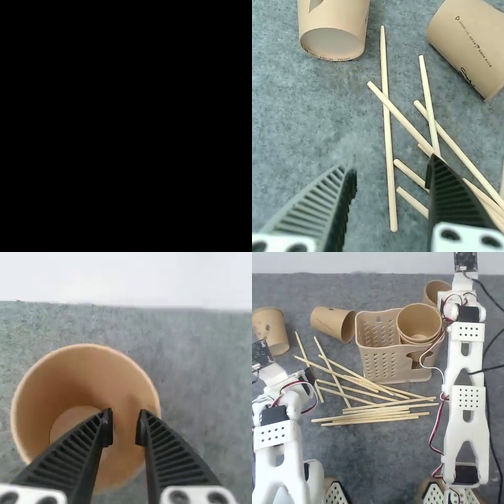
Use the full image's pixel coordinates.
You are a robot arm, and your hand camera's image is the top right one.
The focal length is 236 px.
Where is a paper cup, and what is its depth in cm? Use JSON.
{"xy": [333, 26], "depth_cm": 17.5}
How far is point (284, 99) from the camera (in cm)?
20.3
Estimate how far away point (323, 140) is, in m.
0.196
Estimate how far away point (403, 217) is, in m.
0.184
